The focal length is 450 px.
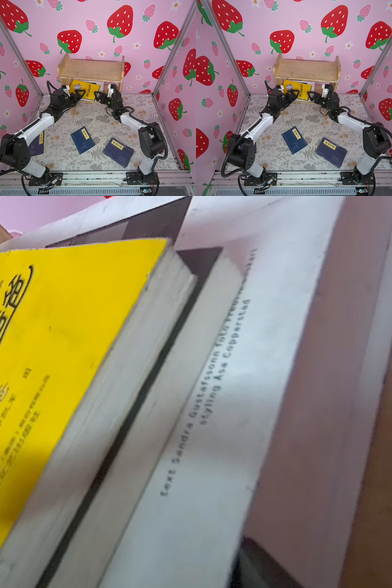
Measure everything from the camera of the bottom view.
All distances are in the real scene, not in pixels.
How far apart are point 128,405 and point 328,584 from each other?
6.5 centimetres

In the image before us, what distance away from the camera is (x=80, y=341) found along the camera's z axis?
0.124m

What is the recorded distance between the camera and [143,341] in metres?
0.118

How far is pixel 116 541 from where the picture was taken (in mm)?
108

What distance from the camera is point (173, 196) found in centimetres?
17.6

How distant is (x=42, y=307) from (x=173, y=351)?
0.054 metres

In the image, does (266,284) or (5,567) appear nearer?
(5,567)

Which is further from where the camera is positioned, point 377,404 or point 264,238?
point 377,404

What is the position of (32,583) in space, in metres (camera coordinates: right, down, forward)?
(-0.037, 0.041, 0.104)

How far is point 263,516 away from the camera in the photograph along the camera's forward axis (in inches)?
4.30

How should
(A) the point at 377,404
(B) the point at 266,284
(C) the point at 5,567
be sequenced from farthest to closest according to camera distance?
1. (A) the point at 377,404
2. (B) the point at 266,284
3. (C) the point at 5,567

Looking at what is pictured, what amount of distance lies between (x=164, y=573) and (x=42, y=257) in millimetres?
114

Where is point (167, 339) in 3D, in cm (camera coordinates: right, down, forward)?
(-0.7, -1.3, 12.1)

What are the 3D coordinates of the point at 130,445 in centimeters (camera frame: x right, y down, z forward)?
(-1.6, 1.2, 11.4)

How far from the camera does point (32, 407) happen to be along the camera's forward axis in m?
0.122

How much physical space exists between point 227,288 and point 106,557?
2.70 inches

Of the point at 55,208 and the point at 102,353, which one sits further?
the point at 55,208

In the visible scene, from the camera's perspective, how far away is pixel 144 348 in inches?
4.67

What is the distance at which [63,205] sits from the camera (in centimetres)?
43.8

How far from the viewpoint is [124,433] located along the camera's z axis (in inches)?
4.51

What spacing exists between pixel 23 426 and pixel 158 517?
0.140 feet

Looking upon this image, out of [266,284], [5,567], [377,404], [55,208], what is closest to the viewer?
[5,567]
